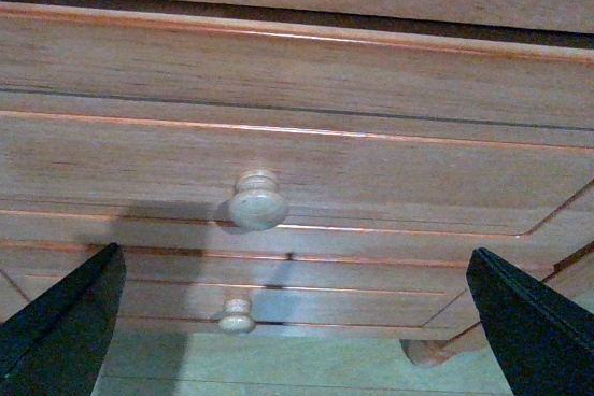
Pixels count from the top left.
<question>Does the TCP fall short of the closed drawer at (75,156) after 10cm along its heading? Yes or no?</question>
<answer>No</answer>
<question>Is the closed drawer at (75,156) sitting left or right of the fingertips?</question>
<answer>Left</answer>
